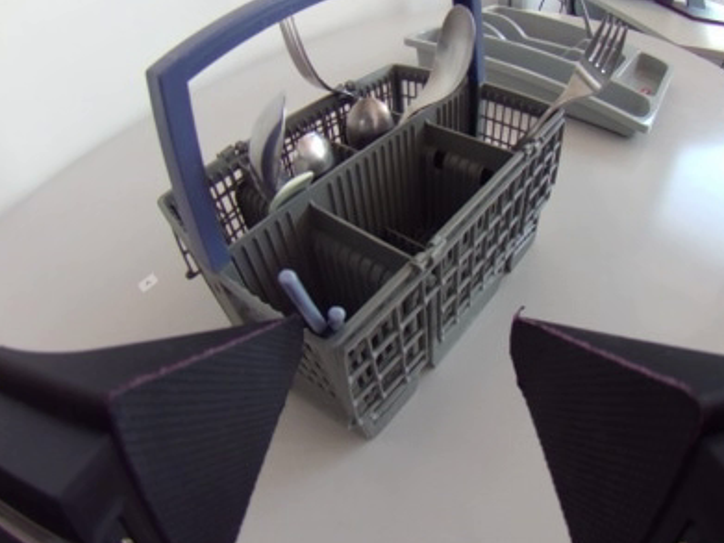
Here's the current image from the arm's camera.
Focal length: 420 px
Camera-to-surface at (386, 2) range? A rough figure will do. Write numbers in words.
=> eighty-six centimetres
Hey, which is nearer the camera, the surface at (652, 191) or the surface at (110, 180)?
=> the surface at (652, 191)
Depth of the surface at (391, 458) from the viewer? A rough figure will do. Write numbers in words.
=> twenty-three centimetres
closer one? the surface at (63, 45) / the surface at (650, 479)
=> the surface at (650, 479)
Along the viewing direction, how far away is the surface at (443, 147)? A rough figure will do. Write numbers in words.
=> twenty-five centimetres
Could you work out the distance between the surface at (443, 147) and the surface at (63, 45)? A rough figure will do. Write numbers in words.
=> sixty centimetres
